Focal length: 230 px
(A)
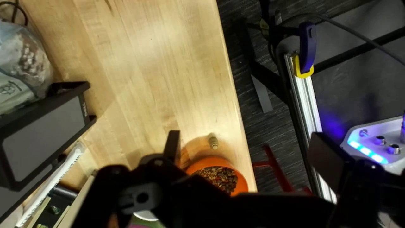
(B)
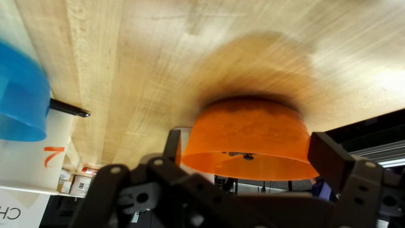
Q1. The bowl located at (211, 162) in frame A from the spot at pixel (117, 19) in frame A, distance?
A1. 0.260 metres

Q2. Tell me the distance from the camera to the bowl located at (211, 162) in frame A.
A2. 0.393 metres

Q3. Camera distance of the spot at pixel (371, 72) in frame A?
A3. 0.412 metres

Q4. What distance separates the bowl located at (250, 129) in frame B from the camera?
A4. 0.170 metres

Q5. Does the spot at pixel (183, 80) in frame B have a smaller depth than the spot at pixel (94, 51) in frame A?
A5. Yep

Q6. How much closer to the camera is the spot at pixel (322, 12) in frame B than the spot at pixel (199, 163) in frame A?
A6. 0.291 metres

